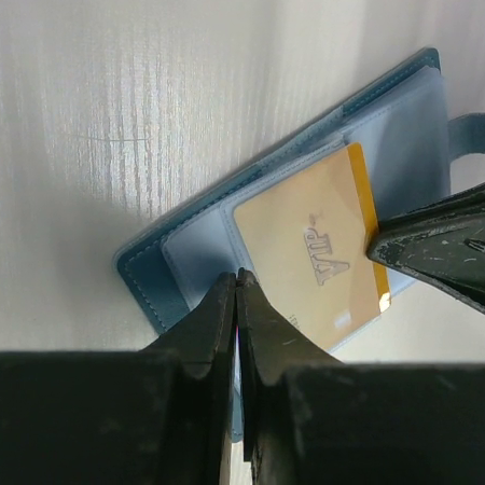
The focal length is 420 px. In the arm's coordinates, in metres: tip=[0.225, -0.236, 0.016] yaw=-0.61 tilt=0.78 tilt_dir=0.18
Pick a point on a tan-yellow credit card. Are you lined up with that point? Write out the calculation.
Tan-yellow credit card: pixel (308, 260)
Going straight down, the gripper lands at: (223, 273)
Gap right in the image ≈ 0.032 m
Gap up in the image ≈ 0.001 m
Image right, in the arm's axes = (cos(yaw), sin(yaw)) = (cos(-0.61), sin(-0.61)) = (0.820, -0.573)
Image up, in the arm's axes = (-sin(yaw), cos(yaw)) = (0.573, 0.820)
Move = gap right * image right + gap up * image up = 0.032 * (0.820, -0.573) + 0.001 * (0.573, 0.820) = (0.027, -0.018) m
Target = tip + move = (0.225, -0.236) + (0.027, -0.018) = (0.252, -0.254) m
Length of the move = sqrt(0.027^2 + (-0.018)^2) = 0.032 m
Lined up (within 0.02 m)? 0.032 >= 0.02, so no
